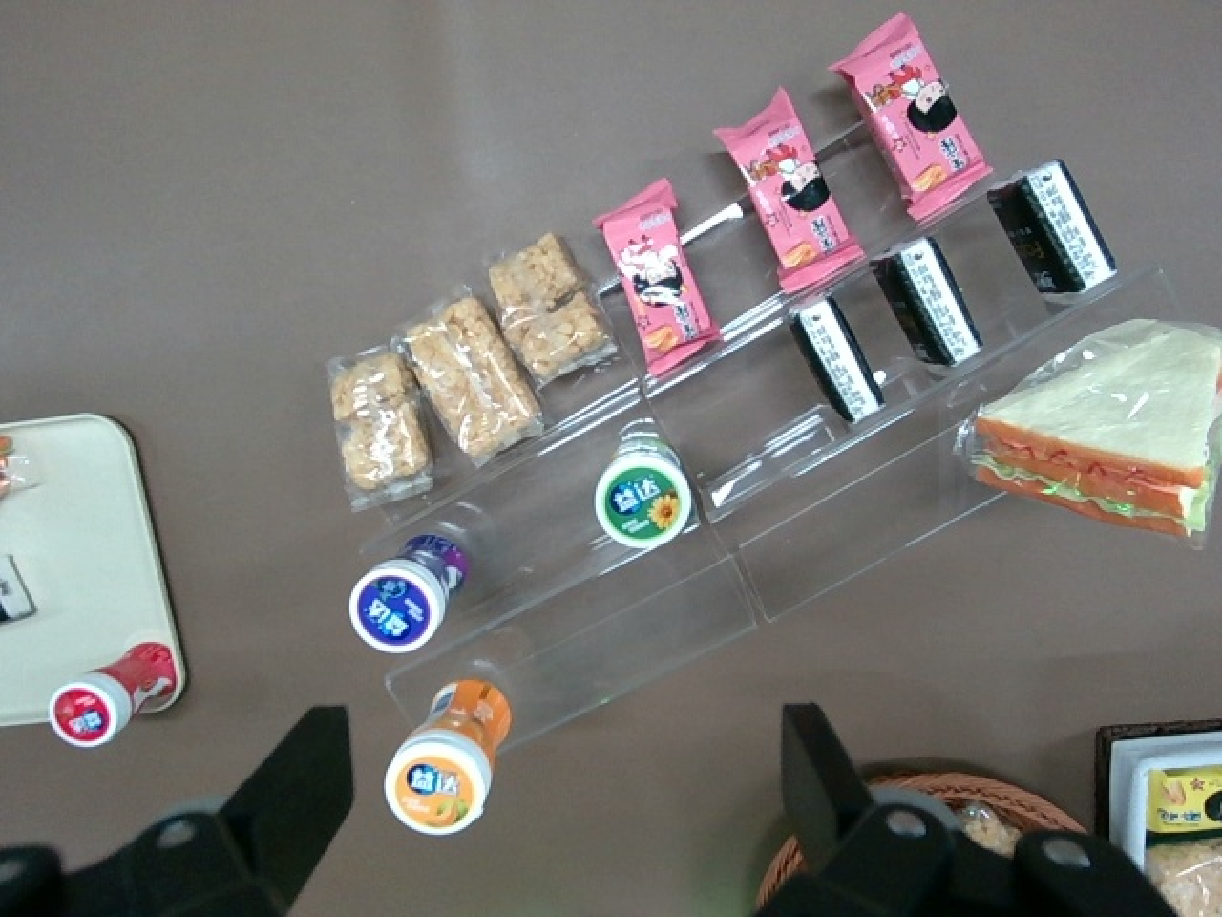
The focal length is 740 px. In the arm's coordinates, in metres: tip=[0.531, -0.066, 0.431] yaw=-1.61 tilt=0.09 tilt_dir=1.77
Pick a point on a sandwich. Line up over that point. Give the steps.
Sandwich: at (1104, 438)
Spot straight below the gripper: (644, 482)
Gap right in the image ≈ 0.223 m
Gap up in the image ≈ 0.029 m
Image right, in the arm's axes = (cos(yaw), sin(yaw)) = (cos(-1.61), sin(-1.61)) = (-0.039, -0.999)
Image up, in the arm's axes = (-sin(yaw), cos(yaw)) = (0.999, -0.039)
Move = gap right × image right + gap up × image up = 0.223 × (-0.039, -0.999) + 0.029 × (0.999, -0.039) = (0.020, -0.224) m
Goal = tip + move = (0.531, -0.066) + (0.020, -0.224) = (0.551, -0.290) m
Length of the move = √(0.020² + (-0.224)²) = 0.225 m
Already lined up (within 0.02 m)? 0.225 ≥ 0.02, so no
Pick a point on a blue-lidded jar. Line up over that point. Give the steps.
Blue-lidded jar: at (396, 602)
Spot straight below the gripper: (644, 482)
Gap right in the image ≈ -0.150 m
Gap up in the image ≈ -0.073 m
Image right, in the arm's axes = (cos(yaw), sin(yaw)) = (cos(-1.61), sin(-1.61)) = (-0.039, -0.999)
Image up, in the arm's axes = (-sin(yaw), cos(yaw)) = (0.999, -0.039)
Move = gap right × image right + gap up × image up = -0.150 × (-0.039, -0.999) + (-0.073) × (0.999, -0.039) = (-0.067, 0.153) m
Goal = tip + move = (0.531, -0.066) + (-0.067, 0.153) = (0.464, 0.087) m
Length of the move = √((-0.067)² + 0.153²) = 0.167 m
Already lined up (within 0.02 m)? 0.167 ≥ 0.02, so no
